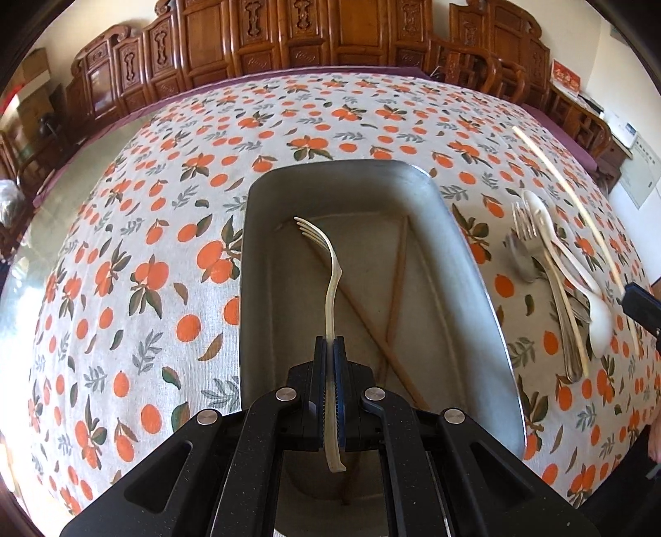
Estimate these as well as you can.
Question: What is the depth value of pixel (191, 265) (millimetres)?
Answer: 187

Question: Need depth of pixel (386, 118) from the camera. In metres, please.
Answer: 0.308

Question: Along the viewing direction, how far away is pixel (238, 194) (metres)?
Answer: 0.226

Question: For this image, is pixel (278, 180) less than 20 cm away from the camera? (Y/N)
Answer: Y.

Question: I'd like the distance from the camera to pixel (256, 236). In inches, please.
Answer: 6.0

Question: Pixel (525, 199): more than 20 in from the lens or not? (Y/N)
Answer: N.

